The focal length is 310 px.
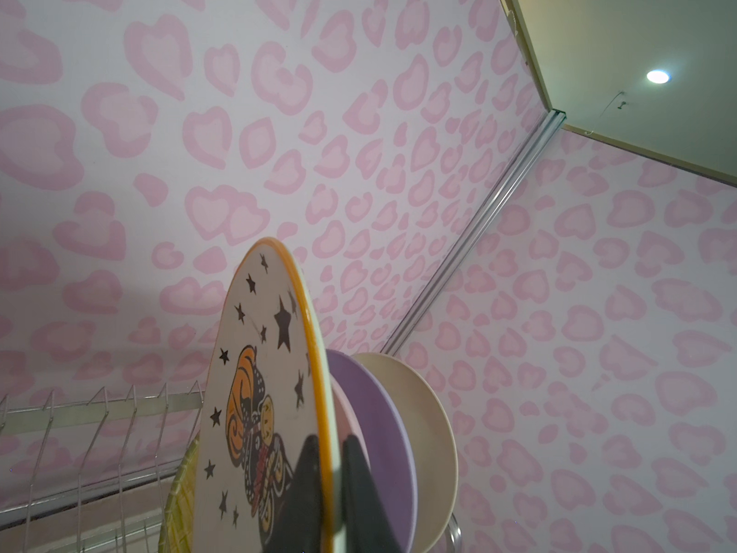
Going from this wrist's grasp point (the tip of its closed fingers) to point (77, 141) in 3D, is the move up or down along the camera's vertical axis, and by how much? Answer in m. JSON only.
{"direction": "up", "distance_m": 0.170}

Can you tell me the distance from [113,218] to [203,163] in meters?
0.114

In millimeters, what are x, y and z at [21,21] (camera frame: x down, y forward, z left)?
(-184, 205, 266)

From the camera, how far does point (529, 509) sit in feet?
2.354

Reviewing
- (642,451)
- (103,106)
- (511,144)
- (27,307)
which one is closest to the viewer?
(103,106)

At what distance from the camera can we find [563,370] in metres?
0.713

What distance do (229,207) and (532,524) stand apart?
2.799ft

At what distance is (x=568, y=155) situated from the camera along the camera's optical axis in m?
0.749

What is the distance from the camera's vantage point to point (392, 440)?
261 millimetres

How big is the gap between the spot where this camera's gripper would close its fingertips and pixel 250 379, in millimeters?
69

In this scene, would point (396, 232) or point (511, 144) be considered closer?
point (396, 232)

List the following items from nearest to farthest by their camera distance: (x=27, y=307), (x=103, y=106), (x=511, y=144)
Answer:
(x=103, y=106) < (x=27, y=307) < (x=511, y=144)

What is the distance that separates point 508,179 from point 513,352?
386 mm

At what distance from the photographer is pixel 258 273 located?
145mm

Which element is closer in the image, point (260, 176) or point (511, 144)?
point (260, 176)

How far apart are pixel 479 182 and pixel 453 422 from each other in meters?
0.565

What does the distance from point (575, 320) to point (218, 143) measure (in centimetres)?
74.9

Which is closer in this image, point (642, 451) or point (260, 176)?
point (260, 176)

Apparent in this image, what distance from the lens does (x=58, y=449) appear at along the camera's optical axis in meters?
0.409

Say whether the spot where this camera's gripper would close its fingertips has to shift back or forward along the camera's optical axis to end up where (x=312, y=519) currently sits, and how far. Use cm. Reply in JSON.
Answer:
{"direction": "back", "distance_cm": 3.2}

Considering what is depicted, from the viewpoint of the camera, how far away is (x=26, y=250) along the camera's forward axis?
274 millimetres

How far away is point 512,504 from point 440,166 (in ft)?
2.337

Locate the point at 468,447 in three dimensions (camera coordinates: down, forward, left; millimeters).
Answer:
(396, 802, -240)

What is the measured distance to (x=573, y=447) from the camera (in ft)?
2.260

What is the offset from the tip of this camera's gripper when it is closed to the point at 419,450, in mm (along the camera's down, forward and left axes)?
(126, 250, -64)

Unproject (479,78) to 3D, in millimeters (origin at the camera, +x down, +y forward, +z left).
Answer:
(-326, 572, -190)

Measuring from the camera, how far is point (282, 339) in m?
0.125
